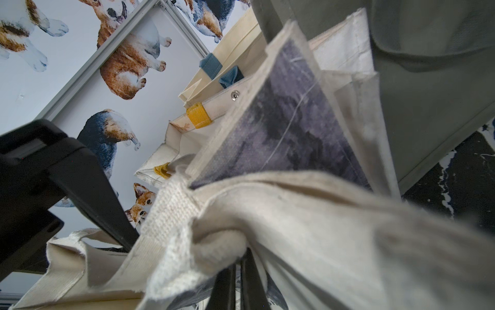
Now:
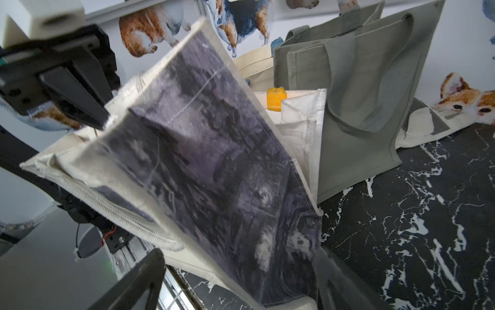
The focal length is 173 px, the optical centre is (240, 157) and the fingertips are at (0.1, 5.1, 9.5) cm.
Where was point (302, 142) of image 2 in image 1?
[356, 125]
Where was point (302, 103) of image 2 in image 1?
[325, 56]
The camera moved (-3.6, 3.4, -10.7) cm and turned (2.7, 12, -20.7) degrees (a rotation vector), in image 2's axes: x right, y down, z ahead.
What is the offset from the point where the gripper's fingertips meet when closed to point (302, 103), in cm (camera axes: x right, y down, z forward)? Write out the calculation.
Same point in image 1: (325, 56)
Lens distortion: small
With the camera's turn undone = (325, 56) rotated by (-2.7, -12, 20.7) degrees = (308, 101)
Parallax in x = 308 - 302 = 6 px, too small to triangulate
Depth ≈ 27.0 cm
Right of the camera ≈ 9.7 cm
Down from the camera ≈ -7.8 cm
Offset = (right, down, depth) - fingertips = (9.7, -7.8, 27.0) - (0.1, 5.1, 9.5) = (9.6, -12.9, 17.5) cm
Between the fingers? no
